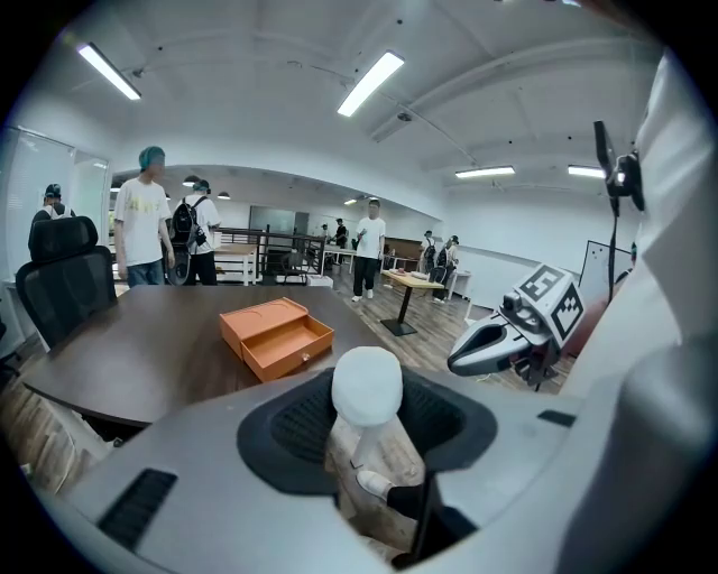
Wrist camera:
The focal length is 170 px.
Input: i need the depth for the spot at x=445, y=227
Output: Along the camera's viewing axis, the spot at x=445, y=227 is 4.94 meters out.
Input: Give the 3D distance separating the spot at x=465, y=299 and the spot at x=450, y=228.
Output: The real-world distance between the spot at x=465, y=299 and the spot at x=450, y=228 is approximately 2.27 meters.
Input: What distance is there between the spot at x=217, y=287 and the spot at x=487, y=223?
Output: The spot at x=487, y=223 lies at a distance from the spot at x=217, y=287 of about 5.50 meters.
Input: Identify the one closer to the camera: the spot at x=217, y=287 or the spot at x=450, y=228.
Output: In the comparison between the spot at x=217, y=287 and the spot at x=450, y=228, the closer to the camera is the spot at x=217, y=287.
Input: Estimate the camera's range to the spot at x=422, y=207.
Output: Relative to the camera, the spot at x=422, y=207 sits at a depth of 4.51 meters.
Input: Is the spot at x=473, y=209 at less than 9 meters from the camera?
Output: yes
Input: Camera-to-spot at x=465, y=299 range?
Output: Along the camera's viewing axis, the spot at x=465, y=299 is 4.63 meters out.
